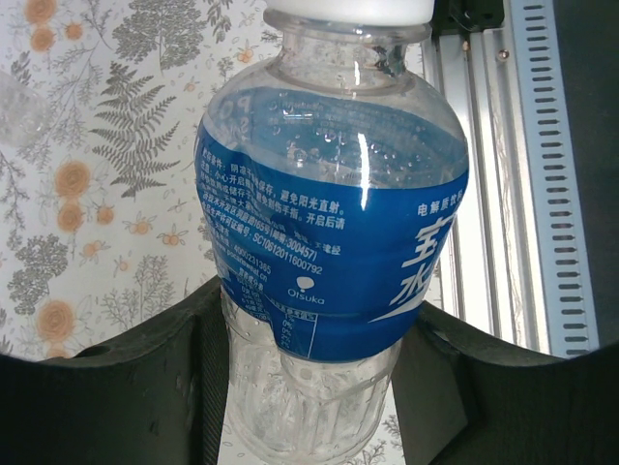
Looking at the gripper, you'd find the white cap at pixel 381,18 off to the right in this shot.
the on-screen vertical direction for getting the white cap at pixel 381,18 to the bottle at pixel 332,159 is down
